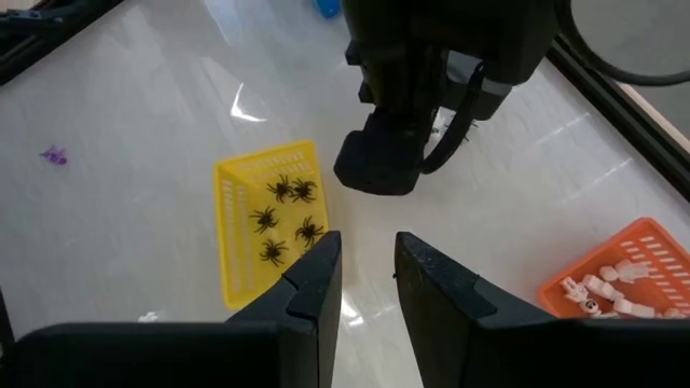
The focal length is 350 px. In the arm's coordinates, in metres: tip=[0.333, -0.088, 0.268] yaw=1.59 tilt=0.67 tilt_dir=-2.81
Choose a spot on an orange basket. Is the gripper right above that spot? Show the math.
Orange basket: at (631, 274)
Spot straight below the gripper: (414, 279)
Offset right in the image: about 0.193 m
Offset up in the image: about 0.003 m
Image right, in the arm's axes = (cos(yaw), sin(yaw)) = (cos(1.59), sin(1.59)) = (-0.019, 1.000)
Image up, in the arm's axes = (-sin(yaw), cos(yaw)) = (-1.000, -0.019)
Move = offset right * image right + offset up * image up = 0.193 * (-0.019, 1.000) + 0.003 * (-1.000, -0.019) = (-0.007, 0.193) m
Goal = tip + move = (0.333, -0.088) + (-0.007, 0.193) = (0.326, 0.105) m
Length of the move = sqrt((-0.007)^2 + 0.193^2) = 0.193 m
Lined up (within 0.02 m)? 0.193 >= 0.02, so no
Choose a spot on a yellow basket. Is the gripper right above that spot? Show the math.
Yellow basket: at (271, 220)
Spot straight below the gripper: (414, 279)
Offset right in the image: about -0.156 m
Offset up in the image: about 0.066 m
Image right, in the arm's axes = (cos(yaw), sin(yaw)) = (cos(1.59), sin(1.59)) = (-0.019, 1.000)
Image up, in the arm's axes = (-sin(yaw), cos(yaw)) = (-1.000, -0.019)
Move = offset right * image right + offset up * image up = -0.156 * (-0.019, 1.000) + 0.066 * (-1.000, -0.019) = (-0.063, -0.157) m
Goal = tip + move = (0.333, -0.088) + (-0.063, -0.157) = (0.270, -0.245) m
Length of the move = sqrt((-0.063)^2 + (-0.157)^2) = 0.169 m
Lined up (within 0.02 m)? 0.169 >= 0.02, so no
